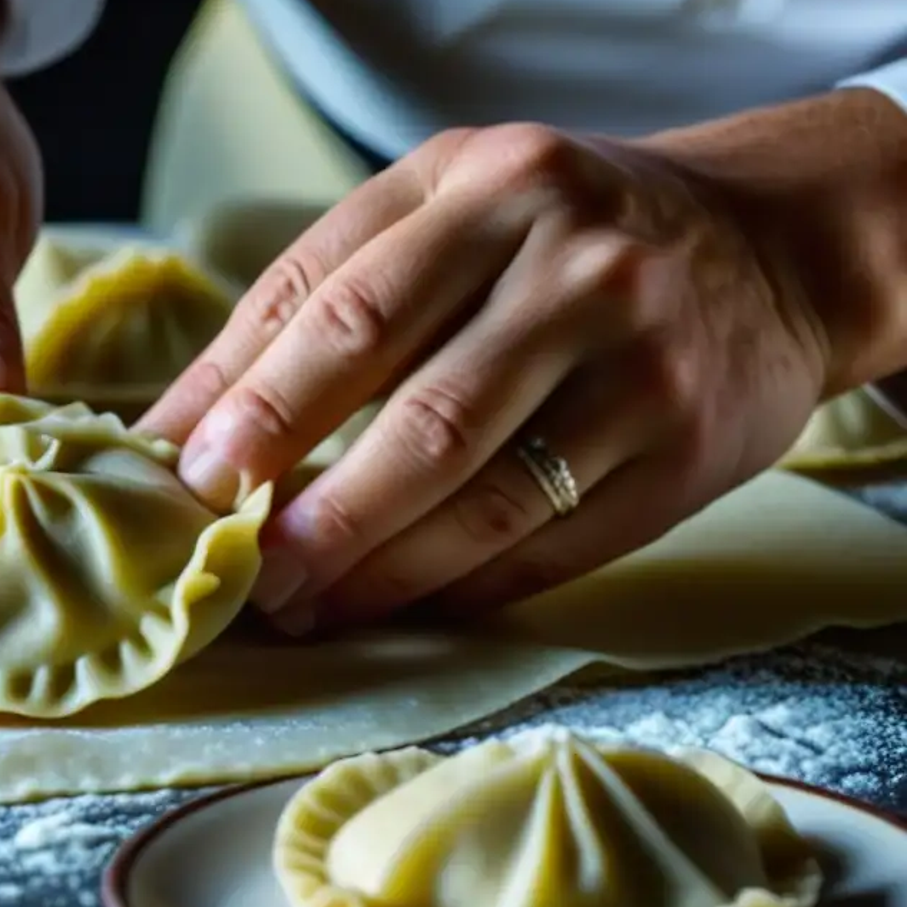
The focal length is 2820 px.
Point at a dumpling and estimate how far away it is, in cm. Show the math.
Location: (543, 866)
Opposite edges: (275, 861), (821, 874)
Apparent size = √((821 − 275)² + (874 − 861)²) = 546 px
True size ≈ 10.5 cm
Distance from the camera = focal length × true size / apparent size = 2820 × 10.5 / 546 = 54.2 cm
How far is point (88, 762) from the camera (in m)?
0.645
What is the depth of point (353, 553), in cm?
70.3
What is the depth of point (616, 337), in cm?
71.2
